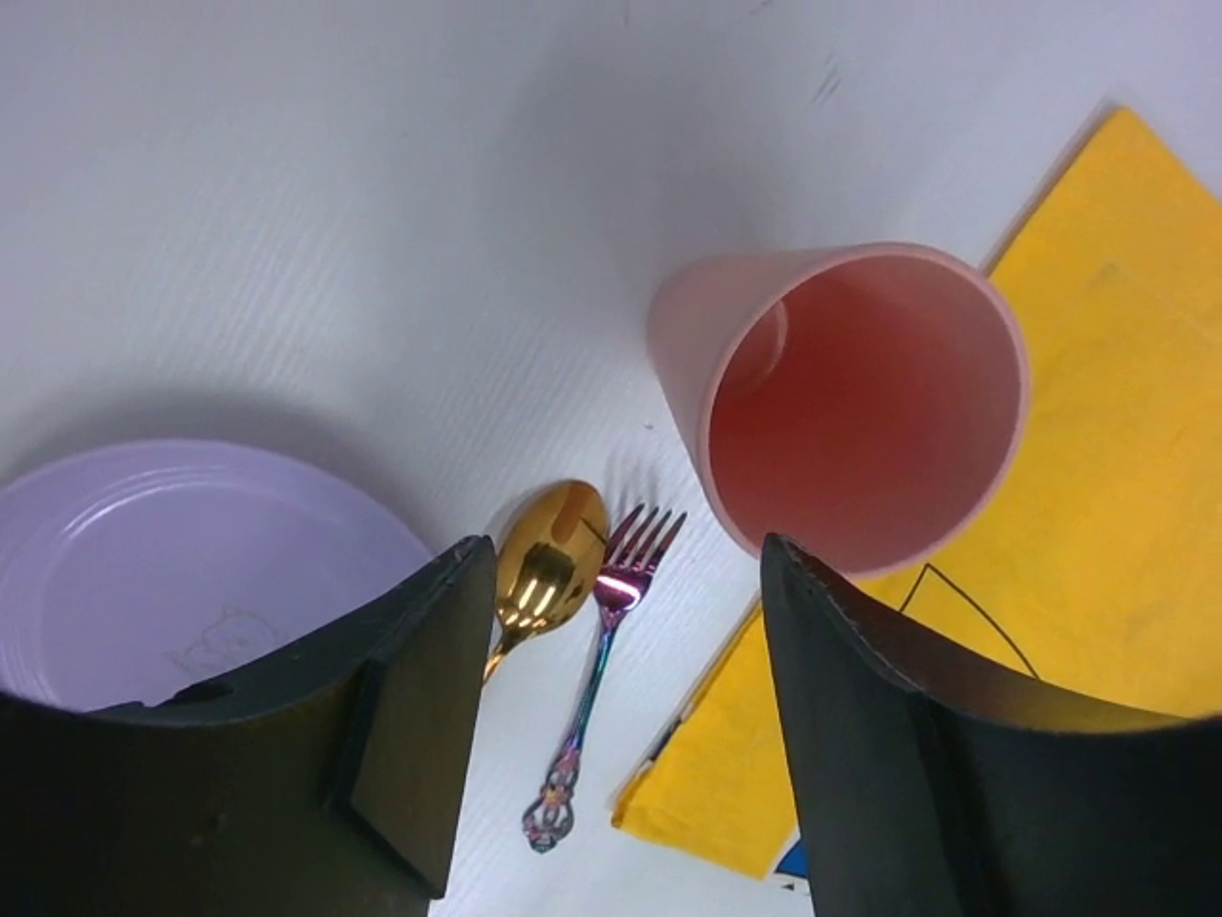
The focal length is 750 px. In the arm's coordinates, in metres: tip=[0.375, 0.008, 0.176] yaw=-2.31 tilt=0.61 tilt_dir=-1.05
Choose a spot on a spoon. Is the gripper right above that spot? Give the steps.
Spoon: at (548, 562)
Where the gripper would land: (548, 394)
Gap right in the picture ≈ -0.002 m
Gap up in the picture ≈ -0.069 m
Picture right, in the arm's axes = (cos(yaw), sin(yaw)) = (cos(-2.31), sin(-2.31)) = (-0.674, -0.739)
Picture up, in the arm's axes = (-sin(yaw), cos(yaw)) = (0.739, -0.674)
Move = gap right * picture right + gap up * picture up = -0.002 * (-0.674, -0.739) + (-0.069) * (0.739, -0.674) = (-0.050, 0.048) m
Target = tip + move = (0.375, 0.008) + (-0.050, 0.048) = (0.325, 0.056) m
Length of the move = sqrt((-0.050)^2 + 0.048^2) = 0.069 m
Lined up (within 0.02 m)? 0.069 >= 0.02, so no
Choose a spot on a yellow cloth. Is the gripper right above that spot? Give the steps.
Yellow cloth: at (1093, 554)
Where the gripper would land: (548, 394)
Gap right in the picture ≈ 0.268 m
Gap up in the picture ≈ -0.093 m
Picture right, in the arm's axes = (cos(yaw), sin(yaw)) = (cos(-2.31), sin(-2.31)) = (-0.674, -0.739)
Picture up, in the arm's axes = (-sin(yaw), cos(yaw)) = (0.739, -0.674)
Move = gap right * picture right + gap up * picture up = 0.268 * (-0.674, -0.739) + (-0.093) * (0.739, -0.674) = (-0.249, -0.135) m
Target = tip + move = (0.375, 0.008) + (-0.249, -0.135) = (0.126, -0.127) m
Length of the move = sqrt((-0.249)^2 + (-0.135)^2) = 0.283 m
Lined up (within 0.02 m)? 0.283 >= 0.02, so no
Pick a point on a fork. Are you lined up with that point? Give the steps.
Fork: at (634, 553)
Where the gripper would land: (548, 394)
Gap right in the picture ≈ 0.035 m
Gap up in the picture ≈ -0.072 m
Picture right, in the arm's axes = (cos(yaw), sin(yaw)) = (cos(-2.31), sin(-2.31)) = (-0.674, -0.739)
Picture up, in the arm's axes = (-sin(yaw), cos(yaw)) = (0.739, -0.674)
Move = gap right * picture right + gap up * picture up = 0.035 * (-0.674, -0.739) + (-0.072) * (0.739, -0.674) = (-0.077, 0.023) m
Target = tip + move = (0.375, 0.008) + (-0.077, 0.023) = (0.298, 0.031) m
Length of the move = sqrt((-0.077)^2 + 0.023^2) = 0.080 m
Lined up (within 0.02 m)? 0.080 >= 0.02, so no
